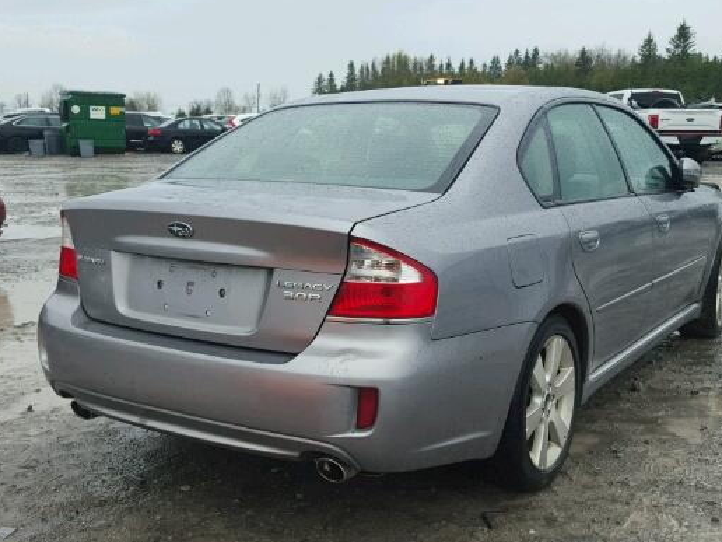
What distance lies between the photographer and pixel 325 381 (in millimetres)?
2700

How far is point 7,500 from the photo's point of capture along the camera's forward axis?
3.42 metres

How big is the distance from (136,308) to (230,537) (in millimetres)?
875

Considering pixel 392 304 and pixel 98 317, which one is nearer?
pixel 392 304

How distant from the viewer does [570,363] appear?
11.8ft

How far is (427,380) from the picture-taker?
109 inches

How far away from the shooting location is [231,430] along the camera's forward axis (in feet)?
9.45

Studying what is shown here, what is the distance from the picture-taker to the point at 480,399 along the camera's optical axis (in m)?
2.98

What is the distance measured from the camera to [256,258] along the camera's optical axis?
9.29 feet

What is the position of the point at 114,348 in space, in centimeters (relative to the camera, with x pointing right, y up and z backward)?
(-87, -27, -309)

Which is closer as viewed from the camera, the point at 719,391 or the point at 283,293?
the point at 283,293

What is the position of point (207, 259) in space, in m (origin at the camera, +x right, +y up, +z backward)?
(-0.51, 0.04, -2.92)

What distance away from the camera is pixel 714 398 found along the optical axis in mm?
4640

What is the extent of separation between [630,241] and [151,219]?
221 centimetres

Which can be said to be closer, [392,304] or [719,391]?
[392,304]

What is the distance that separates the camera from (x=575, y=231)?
3563 mm

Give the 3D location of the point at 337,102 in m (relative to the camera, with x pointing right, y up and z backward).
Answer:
(-0.11, 0.77, -4.08)

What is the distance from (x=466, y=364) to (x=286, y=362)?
0.59 m

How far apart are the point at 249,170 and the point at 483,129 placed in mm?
956

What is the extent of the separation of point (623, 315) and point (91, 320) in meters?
2.35

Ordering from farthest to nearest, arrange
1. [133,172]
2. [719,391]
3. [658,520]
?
[133,172] → [719,391] → [658,520]

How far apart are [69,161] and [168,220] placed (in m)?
28.1

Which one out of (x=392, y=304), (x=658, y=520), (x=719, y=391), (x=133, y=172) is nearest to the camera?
(x=392, y=304)
